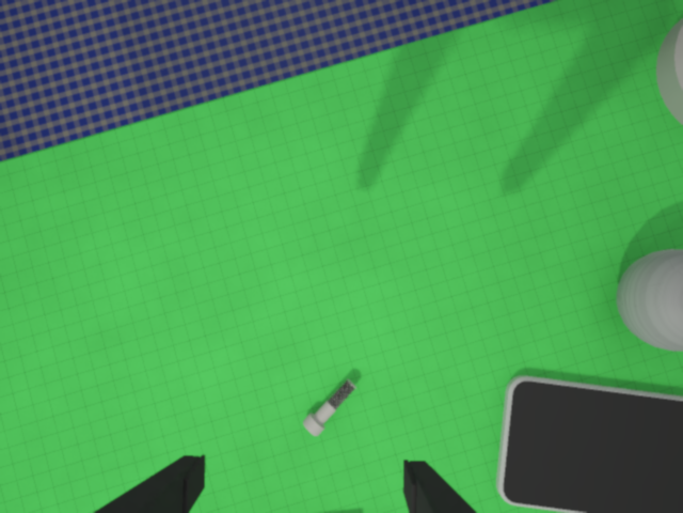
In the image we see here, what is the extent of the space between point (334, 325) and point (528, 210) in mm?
141

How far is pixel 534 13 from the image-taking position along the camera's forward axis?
12.28 inches

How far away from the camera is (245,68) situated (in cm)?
121.8

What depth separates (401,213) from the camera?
0.303m

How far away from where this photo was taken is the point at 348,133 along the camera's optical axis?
307 mm

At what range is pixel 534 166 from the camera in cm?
30.5

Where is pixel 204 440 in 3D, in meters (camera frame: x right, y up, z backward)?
(-0.083, -0.112, -0.294)

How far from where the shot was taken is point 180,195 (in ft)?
0.997

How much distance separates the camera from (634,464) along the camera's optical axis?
285mm

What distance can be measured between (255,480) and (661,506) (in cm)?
24.0

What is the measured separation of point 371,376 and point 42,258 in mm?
218

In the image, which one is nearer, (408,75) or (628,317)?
(628,317)

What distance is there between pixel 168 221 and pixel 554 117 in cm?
25.3

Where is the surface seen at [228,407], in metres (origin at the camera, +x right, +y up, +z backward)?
(-0.069, -0.092, -0.295)

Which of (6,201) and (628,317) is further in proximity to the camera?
(6,201)

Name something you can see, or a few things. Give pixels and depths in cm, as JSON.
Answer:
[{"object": "ball", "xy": [654, 299], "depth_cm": 25.4}, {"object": "phone", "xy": [590, 448], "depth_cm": 28.6}, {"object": "bolt", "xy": [328, 408], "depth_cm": 28.5}]

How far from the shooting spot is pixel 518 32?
0.311m
